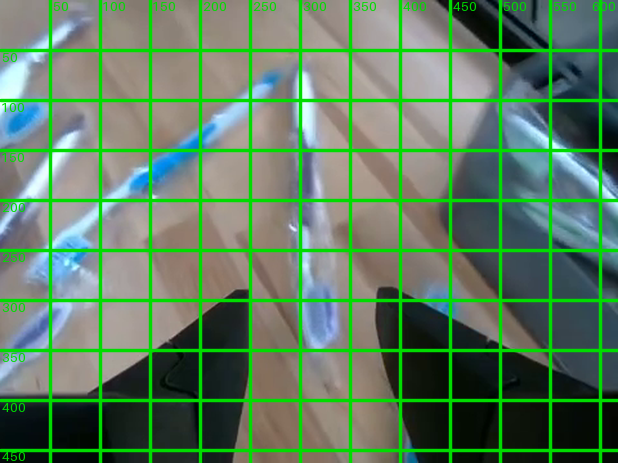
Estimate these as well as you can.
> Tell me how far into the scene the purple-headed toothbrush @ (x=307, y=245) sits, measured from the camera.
8.5 inches.
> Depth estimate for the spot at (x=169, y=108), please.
9.9 inches.
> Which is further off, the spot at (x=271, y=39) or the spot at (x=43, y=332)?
The spot at (x=271, y=39).
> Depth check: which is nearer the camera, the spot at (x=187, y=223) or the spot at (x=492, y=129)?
The spot at (x=492, y=129).
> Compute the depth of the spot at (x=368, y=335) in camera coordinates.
7.9 inches.
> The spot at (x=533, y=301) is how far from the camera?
8.2 inches.
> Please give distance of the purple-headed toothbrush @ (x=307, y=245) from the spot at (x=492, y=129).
3.9 inches.
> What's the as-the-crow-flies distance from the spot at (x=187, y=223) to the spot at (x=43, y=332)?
3.3 inches.
